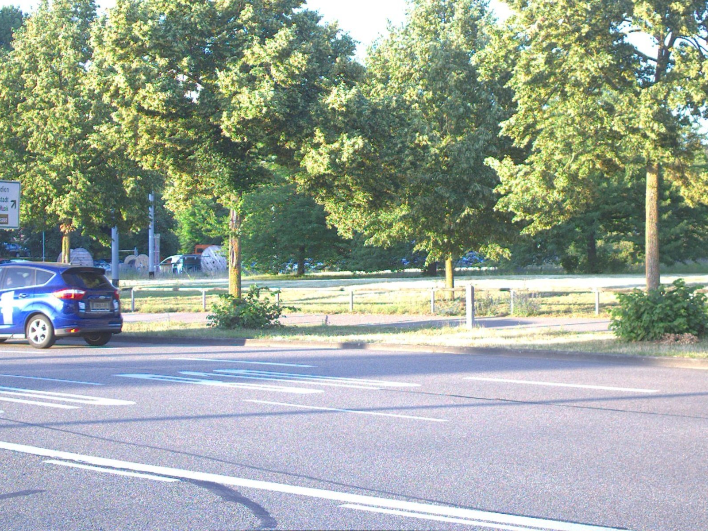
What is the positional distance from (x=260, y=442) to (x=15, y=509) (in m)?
3.87

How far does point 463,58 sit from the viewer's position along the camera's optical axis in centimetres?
3798

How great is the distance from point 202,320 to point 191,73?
7283 millimetres

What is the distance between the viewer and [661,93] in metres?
24.7

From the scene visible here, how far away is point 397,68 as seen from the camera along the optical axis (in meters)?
38.3

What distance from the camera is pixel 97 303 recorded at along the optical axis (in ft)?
90.4

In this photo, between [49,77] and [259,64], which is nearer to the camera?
[259,64]

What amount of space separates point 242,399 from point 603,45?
36.0ft

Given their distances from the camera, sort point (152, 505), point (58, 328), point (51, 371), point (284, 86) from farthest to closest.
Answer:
point (284, 86) > point (58, 328) > point (51, 371) > point (152, 505)

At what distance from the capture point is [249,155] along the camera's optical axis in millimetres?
32847

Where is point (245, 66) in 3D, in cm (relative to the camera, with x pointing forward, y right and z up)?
(3151, -226, 412)

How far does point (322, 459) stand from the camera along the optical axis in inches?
467

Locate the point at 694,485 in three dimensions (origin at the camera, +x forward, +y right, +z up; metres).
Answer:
(10.70, 2.39, -1.53)

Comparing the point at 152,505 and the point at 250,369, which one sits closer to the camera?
the point at 152,505

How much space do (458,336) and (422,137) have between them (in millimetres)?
4591

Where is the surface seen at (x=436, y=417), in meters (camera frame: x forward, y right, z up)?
(15.27, 0.83, -1.52)

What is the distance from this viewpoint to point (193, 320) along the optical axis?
37.7 m

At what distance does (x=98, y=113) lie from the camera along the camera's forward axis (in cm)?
4599

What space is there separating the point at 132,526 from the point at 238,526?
0.62 metres

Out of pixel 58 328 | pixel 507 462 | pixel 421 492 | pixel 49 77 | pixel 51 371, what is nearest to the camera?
pixel 421 492

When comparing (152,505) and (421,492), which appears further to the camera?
(421,492)

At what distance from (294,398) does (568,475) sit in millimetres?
6557

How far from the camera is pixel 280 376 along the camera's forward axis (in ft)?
68.6
